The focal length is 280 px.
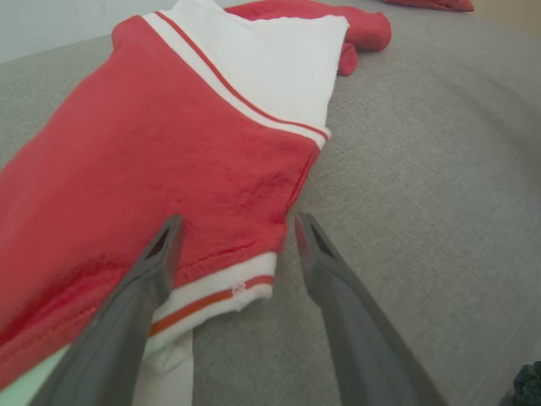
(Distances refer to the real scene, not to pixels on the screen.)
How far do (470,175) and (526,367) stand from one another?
0.365 ft

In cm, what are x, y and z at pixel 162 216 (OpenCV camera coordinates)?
(-4.7, 0.6, 11.7)

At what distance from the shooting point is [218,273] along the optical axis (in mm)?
110

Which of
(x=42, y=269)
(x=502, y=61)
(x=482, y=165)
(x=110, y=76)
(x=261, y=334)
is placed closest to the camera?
(x=42, y=269)

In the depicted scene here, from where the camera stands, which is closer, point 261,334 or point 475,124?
point 261,334

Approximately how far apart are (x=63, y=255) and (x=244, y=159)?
0.09 m

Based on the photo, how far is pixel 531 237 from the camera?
0.555 feet

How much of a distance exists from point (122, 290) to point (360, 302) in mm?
64

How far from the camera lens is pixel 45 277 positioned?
87mm

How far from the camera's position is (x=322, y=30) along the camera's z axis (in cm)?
21.9

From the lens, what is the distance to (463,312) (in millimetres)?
135

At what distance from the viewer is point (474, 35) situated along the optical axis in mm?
353

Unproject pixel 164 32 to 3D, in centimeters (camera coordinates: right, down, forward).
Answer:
(-7.0, -11.3, 17.7)

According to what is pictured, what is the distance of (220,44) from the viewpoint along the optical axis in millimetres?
184

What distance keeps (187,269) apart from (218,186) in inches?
1.71

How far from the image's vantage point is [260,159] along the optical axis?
0.14 metres

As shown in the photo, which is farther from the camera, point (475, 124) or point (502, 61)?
point (502, 61)

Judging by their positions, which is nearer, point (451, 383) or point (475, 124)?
point (451, 383)

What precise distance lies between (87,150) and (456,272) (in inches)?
7.36

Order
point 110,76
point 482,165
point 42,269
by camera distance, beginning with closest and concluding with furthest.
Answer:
point 42,269 < point 110,76 < point 482,165

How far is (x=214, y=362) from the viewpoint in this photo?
0.10 meters

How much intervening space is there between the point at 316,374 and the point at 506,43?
1.468ft

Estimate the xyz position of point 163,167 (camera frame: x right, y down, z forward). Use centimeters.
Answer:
(-5.1, -1.7, 12.8)
